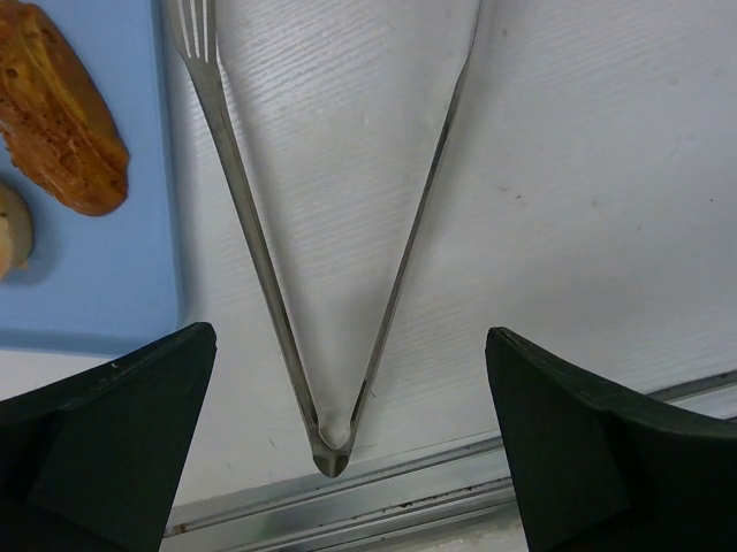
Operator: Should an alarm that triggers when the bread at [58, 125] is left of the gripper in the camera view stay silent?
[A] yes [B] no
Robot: [B] no
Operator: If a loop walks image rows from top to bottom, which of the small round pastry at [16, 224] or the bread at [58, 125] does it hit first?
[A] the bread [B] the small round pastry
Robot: [A] the bread
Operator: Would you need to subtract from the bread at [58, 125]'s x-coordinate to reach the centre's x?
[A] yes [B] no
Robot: [B] no
